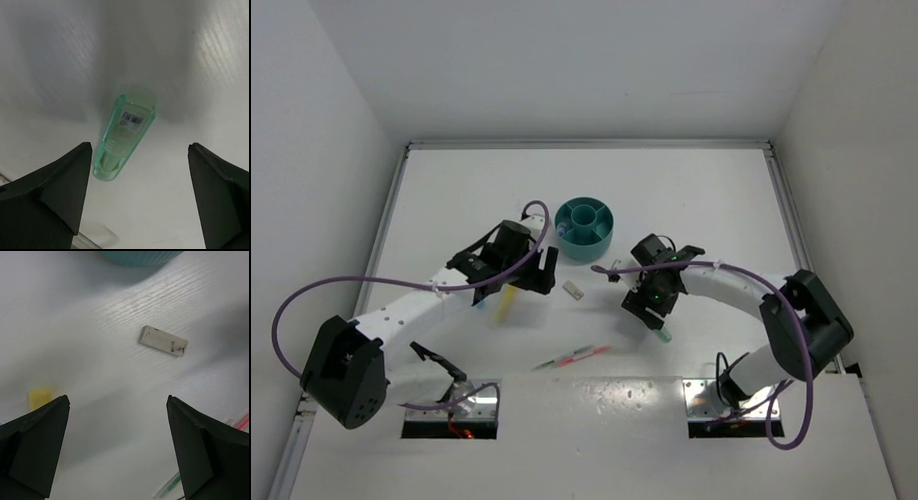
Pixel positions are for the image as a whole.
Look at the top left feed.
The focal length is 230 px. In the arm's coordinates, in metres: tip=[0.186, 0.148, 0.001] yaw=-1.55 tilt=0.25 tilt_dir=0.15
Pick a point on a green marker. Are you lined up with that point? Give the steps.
Green marker: pixel (123, 134)
Spot straight below the gripper: (139, 133)
Offset right in the image ≈ -0.011 m
Offset up in the image ≈ -0.001 m
Image right, in the arm's axes = (cos(yaw), sin(yaw)) = (cos(-1.55), sin(-1.55)) = (0.021, -1.000)
Image up, in the arm's axes = (-sin(yaw), cos(yaw)) = (1.000, 0.021)
Move = offset right * image right + offset up * image up = -0.011 * (0.021, -1.000) + (-0.001) * (1.000, 0.021) = (-0.001, 0.011) m
Goal = tip + move = (0.186, 0.148) + (-0.001, 0.011) = (0.185, 0.159) m
Distance to move = sqrt((-0.001)^2 + 0.011^2) = 0.011 m
Lined up (within 0.02 m)? 0.011 < 0.02, so yes
